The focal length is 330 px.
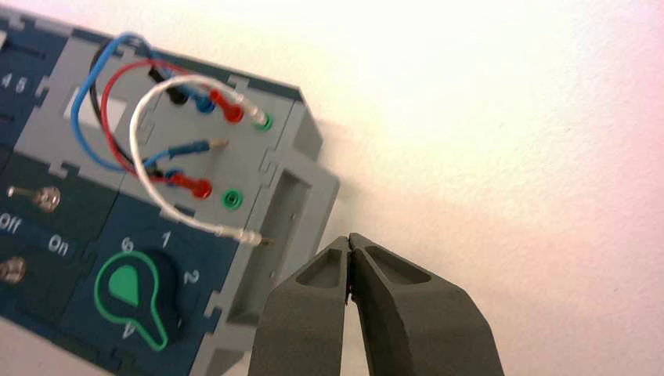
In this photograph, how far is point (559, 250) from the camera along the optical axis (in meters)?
0.271

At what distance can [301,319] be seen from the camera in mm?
72

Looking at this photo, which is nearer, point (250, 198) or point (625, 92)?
point (250, 198)

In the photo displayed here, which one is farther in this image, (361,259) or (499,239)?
(499,239)

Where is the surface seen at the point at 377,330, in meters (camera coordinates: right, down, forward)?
(0.015, 0.045, 0.104)

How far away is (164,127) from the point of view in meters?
0.238

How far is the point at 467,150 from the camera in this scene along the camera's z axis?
295mm

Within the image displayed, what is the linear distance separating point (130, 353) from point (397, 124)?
26.9cm

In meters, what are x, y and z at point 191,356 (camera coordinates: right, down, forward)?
(-0.086, 0.106, 0.206)

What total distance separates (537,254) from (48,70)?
42.1 cm

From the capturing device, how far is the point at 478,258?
277 mm

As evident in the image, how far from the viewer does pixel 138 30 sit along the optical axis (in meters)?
0.366

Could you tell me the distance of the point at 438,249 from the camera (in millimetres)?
282

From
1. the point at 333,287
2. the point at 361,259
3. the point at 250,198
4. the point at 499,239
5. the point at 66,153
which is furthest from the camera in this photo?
the point at 499,239

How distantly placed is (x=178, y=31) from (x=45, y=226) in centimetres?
23.5

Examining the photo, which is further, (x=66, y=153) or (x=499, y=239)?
(x=499, y=239)

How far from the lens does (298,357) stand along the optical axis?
0.069m

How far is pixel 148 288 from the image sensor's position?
19.5 cm

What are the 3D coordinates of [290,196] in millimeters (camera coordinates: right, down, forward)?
(-28, 7, 231)

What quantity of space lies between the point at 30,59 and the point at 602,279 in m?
0.491

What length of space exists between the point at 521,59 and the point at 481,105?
2.30 inches

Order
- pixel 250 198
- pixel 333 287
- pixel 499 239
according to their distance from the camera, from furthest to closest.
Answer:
pixel 499 239, pixel 250 198, pixel 333 287

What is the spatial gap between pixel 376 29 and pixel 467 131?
0.441 feet
